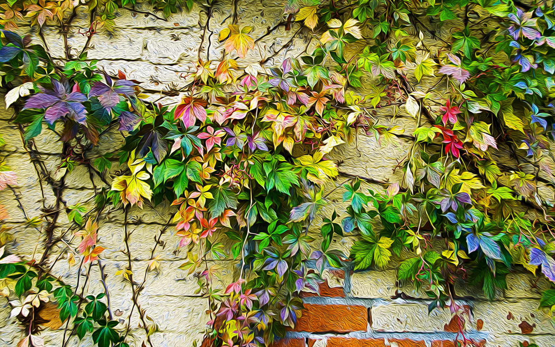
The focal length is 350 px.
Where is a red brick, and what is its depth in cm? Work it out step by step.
Position in the image: (332, 319)
Endpoints: (297, 320), (367, 317)
Size in pixels = sqrt((367 - 297)^2 + (320 - 317)^2) = 70 px
Actual size: about 16.9 cm
Depth = focal length * actual size / size in pixels = 350 * 16.9 / 70 = 84.5 cm
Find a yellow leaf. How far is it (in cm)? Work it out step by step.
Position in the image: (317, 168)
Endpoints: (293, 159), (336, 175)
Size in pixels = sqrt((336 - 293)^2 + (175 - 159)^2) = 46 px
Actual size: about 11.0 cm
Depth = focal length * actual size / size in pixels = 350 * 11.0 / 46 = 83.7 cm
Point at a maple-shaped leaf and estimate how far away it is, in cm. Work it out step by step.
Position in the image: (59, 102)
Endpoints: (29, 97), (84, 106)
Size in pixels = sqrt((84 - 29)^2 + (106 - 97)^2) = 56 px
Actual size: about 12.7 cm
Depth = focal length * actual size / size in pixels = 350 * 12.7 / 56 = 79.4 cm
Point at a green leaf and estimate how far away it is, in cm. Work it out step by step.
Position in the image: (371, 252)
Endpoints: (350, 257), (392, 242)
Size in pixels = sqrt((392 - 350)^2 + (257 - 242)^2) = 45 px
Actual size: about 10.7 cm
Depth = focal length * actual size / size in pixels = 350 * 10.7 / 45 = 83.2 cm
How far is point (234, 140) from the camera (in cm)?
83.2
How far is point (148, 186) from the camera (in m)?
0.821
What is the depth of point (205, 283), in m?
0.851
